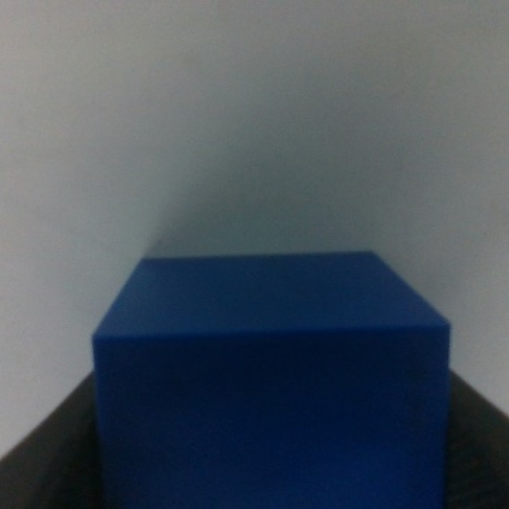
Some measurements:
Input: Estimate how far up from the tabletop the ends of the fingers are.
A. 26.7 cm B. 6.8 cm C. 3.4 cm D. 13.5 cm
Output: C. 3.4 cm
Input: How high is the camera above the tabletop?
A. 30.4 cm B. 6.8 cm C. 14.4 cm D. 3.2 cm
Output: C. 14.4 cm
